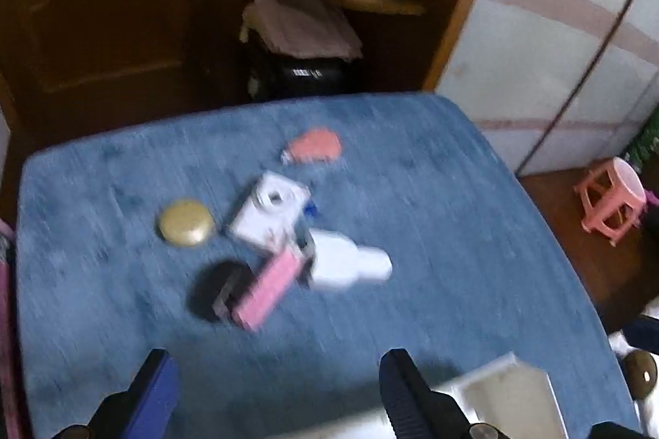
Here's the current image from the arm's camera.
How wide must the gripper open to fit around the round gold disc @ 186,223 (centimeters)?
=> 5.4 centimeters
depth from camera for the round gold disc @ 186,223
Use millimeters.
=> 383 millimeters
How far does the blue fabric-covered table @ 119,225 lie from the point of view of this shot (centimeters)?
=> 39.0 centimeters
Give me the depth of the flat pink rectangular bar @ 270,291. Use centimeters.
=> 35.3 centimeters
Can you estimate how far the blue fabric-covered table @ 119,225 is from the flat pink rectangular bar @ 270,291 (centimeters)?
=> 17.4 centimeters
